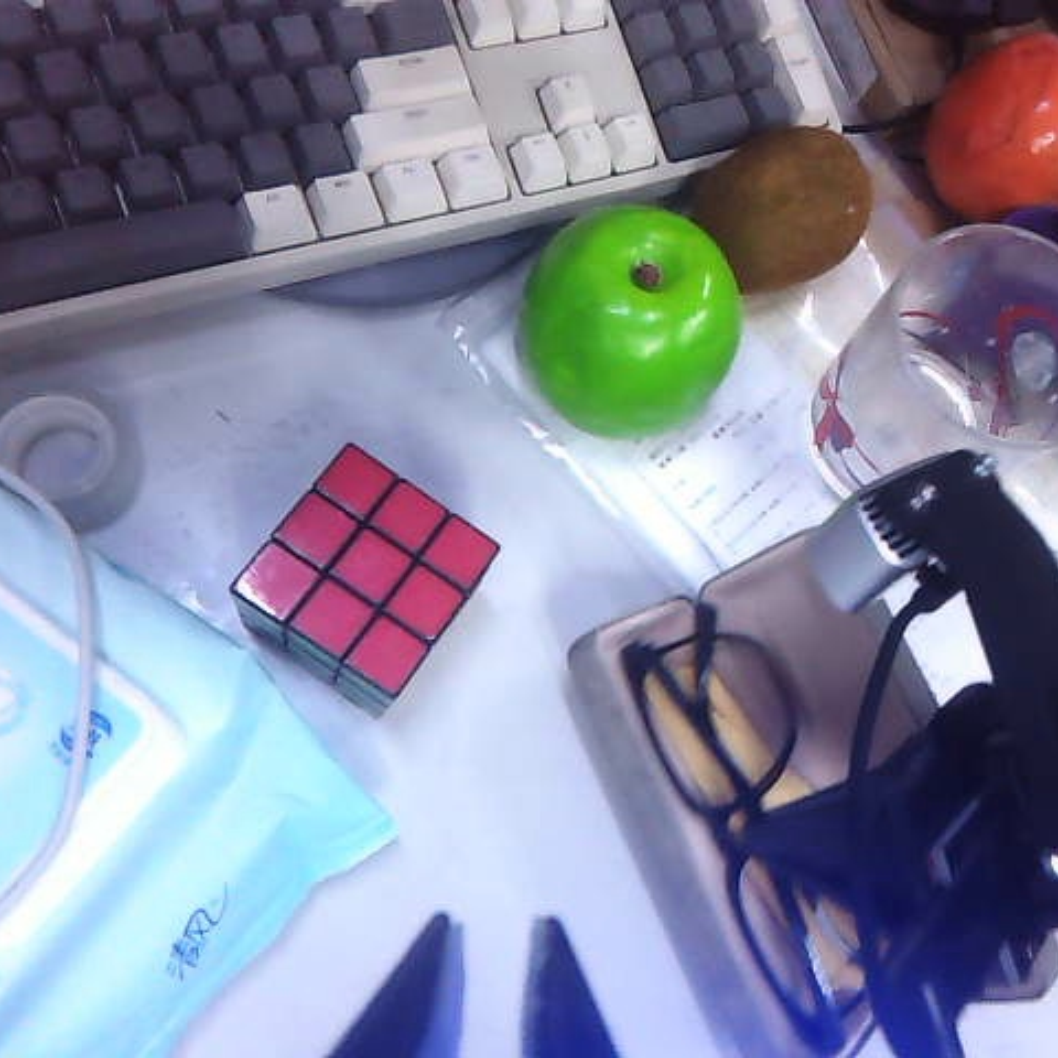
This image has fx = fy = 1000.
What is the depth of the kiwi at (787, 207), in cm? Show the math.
Real size ≈ 5.8 cm
Opposite edges: (743, 141), (829, 269)
Size in pixels = √((829 - 743)² + (269 - 141)²) = 154 px
Depth = focal length × real size / size in pixels = 1000 × 5.8 / 154 = 37.7 cm
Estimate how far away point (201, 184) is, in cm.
33.1
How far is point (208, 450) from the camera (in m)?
0.350
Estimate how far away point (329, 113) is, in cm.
34.9
